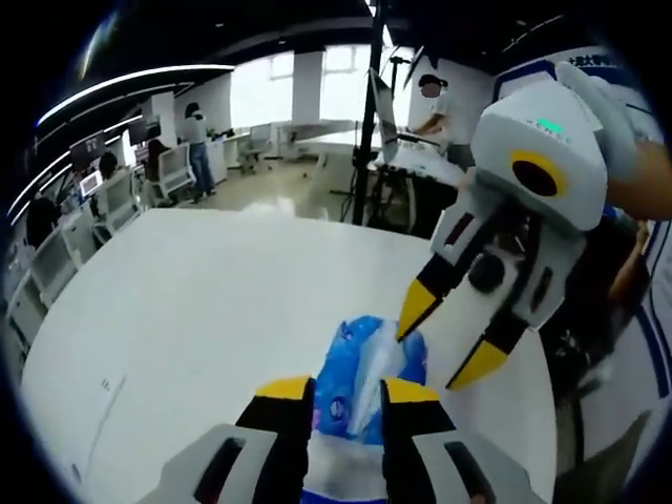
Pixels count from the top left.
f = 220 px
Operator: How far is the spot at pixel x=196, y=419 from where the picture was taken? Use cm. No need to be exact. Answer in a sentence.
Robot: The z-distance from the camera to the spot at pixel x=196, y=419 is 16 cm.
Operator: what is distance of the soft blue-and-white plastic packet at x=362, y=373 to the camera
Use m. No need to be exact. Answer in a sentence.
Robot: From the viewpoint of this photo, the soft blue-and-white plastic packet at x=362, y=373 is 0.17 m away.
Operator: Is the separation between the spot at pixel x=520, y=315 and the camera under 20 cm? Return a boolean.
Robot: True
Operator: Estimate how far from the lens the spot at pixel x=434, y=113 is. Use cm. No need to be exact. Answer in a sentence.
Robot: The camera sees the spot at pixel x=434, y=113 at a depth of 175 cm.
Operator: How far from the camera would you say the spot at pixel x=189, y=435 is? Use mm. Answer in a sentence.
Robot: The camera sees the spot at pixel x=189, y=435 at a depth of 140 mm.
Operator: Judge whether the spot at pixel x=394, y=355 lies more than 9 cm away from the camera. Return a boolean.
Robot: True
